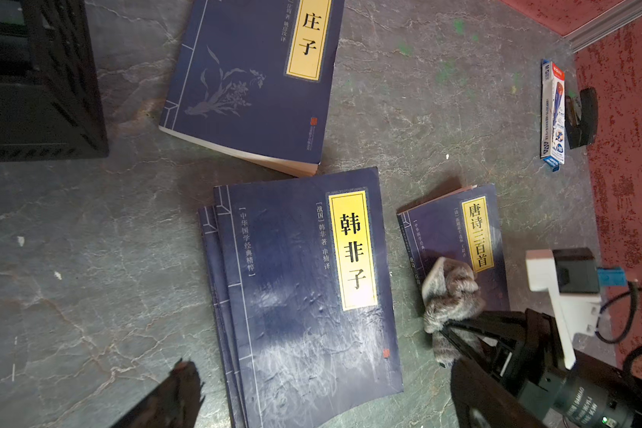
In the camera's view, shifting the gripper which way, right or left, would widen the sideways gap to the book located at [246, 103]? right
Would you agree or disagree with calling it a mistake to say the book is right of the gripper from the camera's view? agree
